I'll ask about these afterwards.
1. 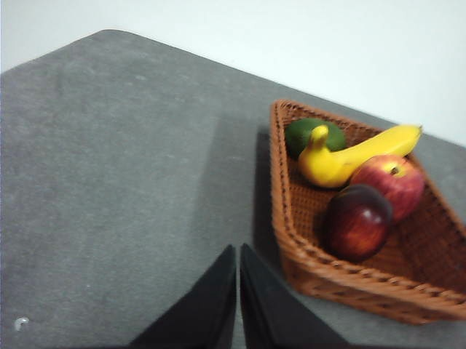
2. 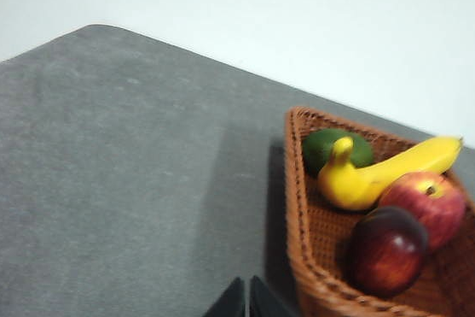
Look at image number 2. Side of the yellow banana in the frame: right.
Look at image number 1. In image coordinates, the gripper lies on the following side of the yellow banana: left.
